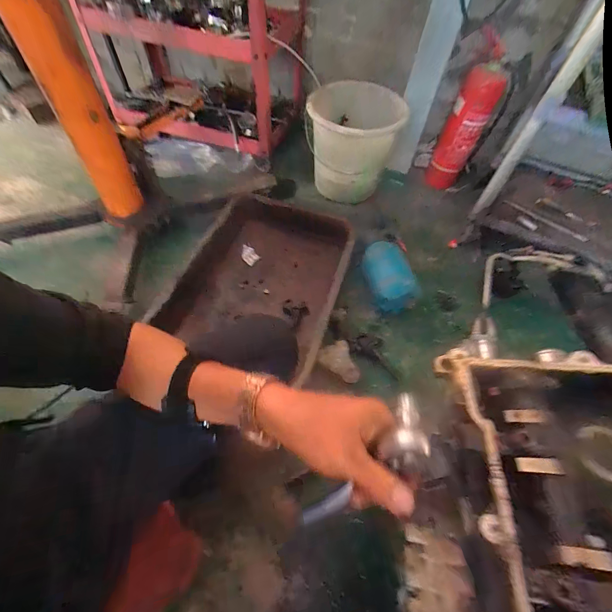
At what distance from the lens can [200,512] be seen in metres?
0.624

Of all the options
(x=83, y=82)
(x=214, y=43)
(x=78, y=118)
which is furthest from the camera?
(x=214, y=43)

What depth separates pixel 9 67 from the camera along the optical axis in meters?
1.305

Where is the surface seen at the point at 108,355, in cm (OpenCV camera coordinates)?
(-22.2, 5.6, 34.5)

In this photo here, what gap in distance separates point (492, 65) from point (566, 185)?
1.649 ft

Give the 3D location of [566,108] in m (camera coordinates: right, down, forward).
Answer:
(0.638, -0.484, 0.751)

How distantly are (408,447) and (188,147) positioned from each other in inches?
54.57

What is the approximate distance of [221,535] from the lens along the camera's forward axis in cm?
62.2

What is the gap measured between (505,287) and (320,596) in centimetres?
92.7

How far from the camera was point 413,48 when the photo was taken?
3.406 ft

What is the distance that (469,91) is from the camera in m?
1.005

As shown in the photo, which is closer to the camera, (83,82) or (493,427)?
(493,427)

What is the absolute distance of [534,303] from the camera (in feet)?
3.140

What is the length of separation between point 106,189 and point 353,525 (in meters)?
1.094

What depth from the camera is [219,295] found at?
975 mm

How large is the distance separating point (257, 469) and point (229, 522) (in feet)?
0.377

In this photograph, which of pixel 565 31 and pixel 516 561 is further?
pixel 565 31

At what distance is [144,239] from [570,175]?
1.523m

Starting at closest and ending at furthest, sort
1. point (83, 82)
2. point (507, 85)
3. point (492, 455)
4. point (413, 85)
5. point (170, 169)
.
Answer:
point (492, 455)
point (83, 82)
point (507, 85)
point (413, 85)
point (170, 169)

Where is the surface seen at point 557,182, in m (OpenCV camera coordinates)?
(0.911, -0.449, 1.112)

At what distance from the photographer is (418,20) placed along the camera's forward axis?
95.0cm

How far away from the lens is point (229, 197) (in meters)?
1.109

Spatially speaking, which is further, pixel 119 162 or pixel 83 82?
pixel 119 162
